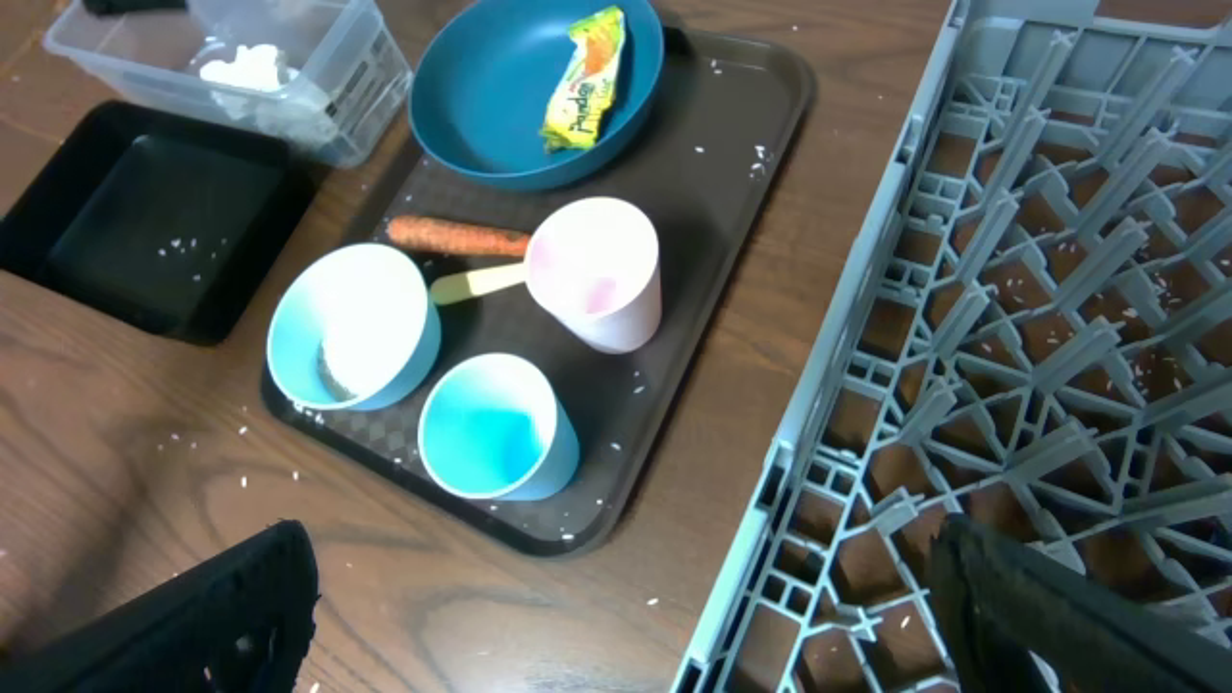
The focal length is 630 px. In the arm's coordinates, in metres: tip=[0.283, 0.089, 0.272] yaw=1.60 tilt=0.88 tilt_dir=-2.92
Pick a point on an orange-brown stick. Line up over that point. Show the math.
Orange-brown stick: at (416, 231)
Where the gripper would land: (712, 609)
Gap right in the picture: about -0.205 m
Gap up in the picture: about 0.258 m
Picture right, in the arm's axes = (cos(yaw), sin(yaw)) = (cos(1.60), sin(1.60)) = (-0.029, 1.000)
Picture up, in the arm's axes = (-sin(yaw), cos(yaw)) = (-1.000, -0.029)
Move = gap right * picture right + gap up * picture up = -0.205 * (-0.029, 1.000) + 0.258 * (-1.000, -0.029) = (-0.252, -0.212) m
Goal = tip + move = (0.283, 0.089) + (-0.252, -0.212) = (0.031, -0.123) m
Distance to move = sqrt((-0.252)^2 + (-0.212)^2) = 0.329 m
Lined up already (within 0.02 m)? 0.329 >= 0.02, so no
